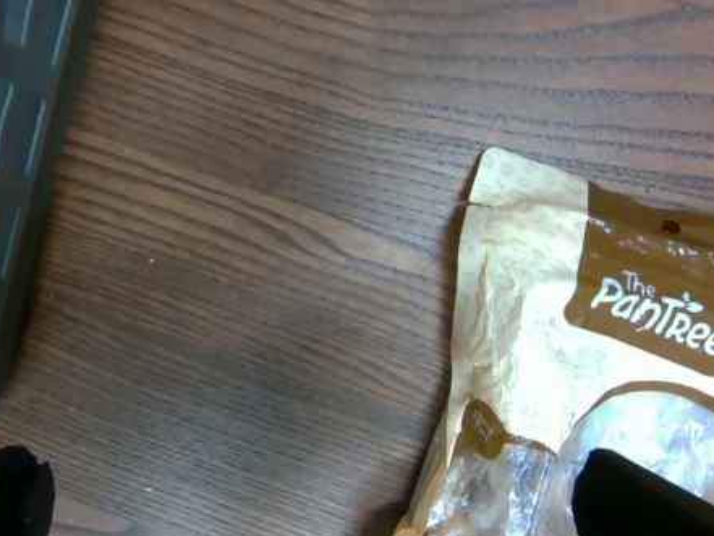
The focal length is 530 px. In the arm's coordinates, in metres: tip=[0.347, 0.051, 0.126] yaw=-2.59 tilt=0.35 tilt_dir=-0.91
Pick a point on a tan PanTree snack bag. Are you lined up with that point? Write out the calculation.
Tan PanTree snack bag: pixel (633, 332)
Where the gripper would land: (305, 339)
Offset right in the image ≈ 0.123 m
Offset up in the image ≈ 0.010 m
Image right, in the arm's axes = (cos(yaw), sin(yaw)) = (cos(-2.59), sin(-2.59)) = (-0.852, -0.524)
Image up, in the arm's axes = (-sin(yaw), cos(yaw)) = (0.524, -0.852)
Move = offset right × image right + offset up × image up = 0.123 × (-0.852, -0.524) + 0.010 × (0.524, -0.852) = (-0.100, -0.073) m
Target = tip + move = (0.347, 0.051) + (-0.100, -0.073) = (0.247, -0.022) m
Length of the move = √((-0.100)² + (-0.073)²) = 0.124 m
Lined up (within 0.02 m)? 0.124 ≥ 0.02, so no
